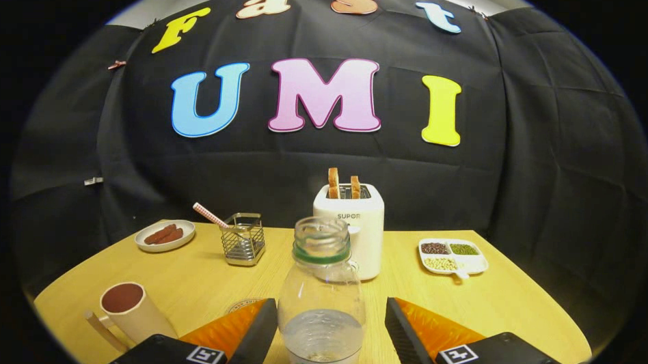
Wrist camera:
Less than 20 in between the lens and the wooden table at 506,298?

yes

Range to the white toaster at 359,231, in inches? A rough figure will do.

Roughly 13 in.

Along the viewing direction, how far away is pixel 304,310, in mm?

107 mm from the camera.

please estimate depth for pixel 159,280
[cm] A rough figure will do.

That's 32 cm.

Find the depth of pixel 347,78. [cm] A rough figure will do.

Estimated at 65 cm.

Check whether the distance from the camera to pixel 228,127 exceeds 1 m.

no

